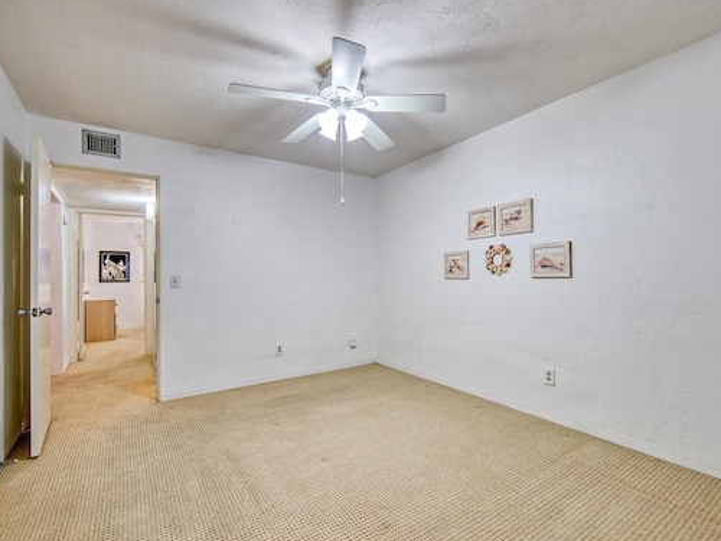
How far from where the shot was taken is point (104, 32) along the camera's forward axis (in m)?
2.00

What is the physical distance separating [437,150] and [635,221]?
6.35 ft

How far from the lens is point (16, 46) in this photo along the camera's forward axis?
6.96 feet

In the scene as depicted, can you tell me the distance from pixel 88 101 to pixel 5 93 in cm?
43

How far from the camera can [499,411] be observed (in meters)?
2.91

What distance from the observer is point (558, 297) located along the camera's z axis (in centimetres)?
267

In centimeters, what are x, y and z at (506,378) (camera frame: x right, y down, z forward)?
(121, 89, 303)

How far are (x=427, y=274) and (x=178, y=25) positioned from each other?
111 inches

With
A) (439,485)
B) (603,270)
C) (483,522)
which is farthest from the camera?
(603,270)

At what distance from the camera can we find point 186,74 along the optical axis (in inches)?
93.0

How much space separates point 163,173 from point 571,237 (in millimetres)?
3373

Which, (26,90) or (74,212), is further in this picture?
(74,212)

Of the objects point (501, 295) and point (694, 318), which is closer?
point (694, 318)

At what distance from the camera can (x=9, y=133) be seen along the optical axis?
2475 mm

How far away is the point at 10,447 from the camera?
243cm

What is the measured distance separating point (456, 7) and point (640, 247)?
5.63ft

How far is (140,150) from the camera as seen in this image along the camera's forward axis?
3.35m

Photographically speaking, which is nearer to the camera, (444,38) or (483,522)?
(483,522)

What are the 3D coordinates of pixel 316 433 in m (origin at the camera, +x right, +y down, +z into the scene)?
(-0.30, 1.13, 2.62)

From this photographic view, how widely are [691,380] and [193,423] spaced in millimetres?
3226

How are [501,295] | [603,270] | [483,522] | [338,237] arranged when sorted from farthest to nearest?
[338,237] → [501,295] → [603,270] → [483,522]

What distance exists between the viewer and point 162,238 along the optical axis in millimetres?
3427

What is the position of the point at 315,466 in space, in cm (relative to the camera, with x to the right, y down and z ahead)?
(-25, 112, 216)
